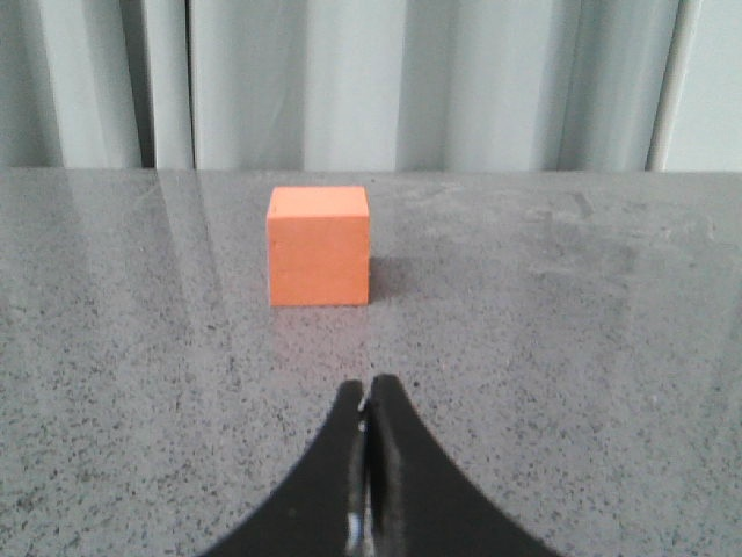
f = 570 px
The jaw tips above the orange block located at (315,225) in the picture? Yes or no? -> no
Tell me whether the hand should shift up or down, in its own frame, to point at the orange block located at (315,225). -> down
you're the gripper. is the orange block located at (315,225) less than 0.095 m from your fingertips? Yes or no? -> no
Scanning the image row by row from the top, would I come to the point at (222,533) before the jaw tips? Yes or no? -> no
